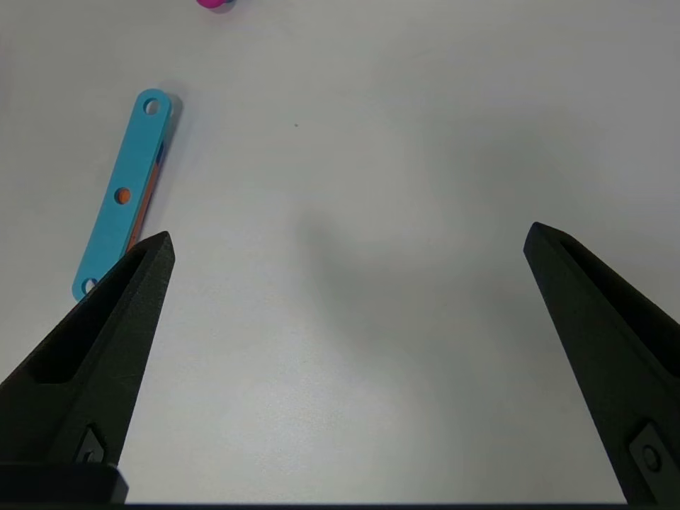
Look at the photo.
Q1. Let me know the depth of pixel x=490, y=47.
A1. 9.5in

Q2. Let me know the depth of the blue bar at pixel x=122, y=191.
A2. 9.4in

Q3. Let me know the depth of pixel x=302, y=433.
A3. 8.7in

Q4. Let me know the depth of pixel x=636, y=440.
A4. 3.2in

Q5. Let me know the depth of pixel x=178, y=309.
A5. 9.3in

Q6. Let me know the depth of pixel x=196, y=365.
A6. 9.1in

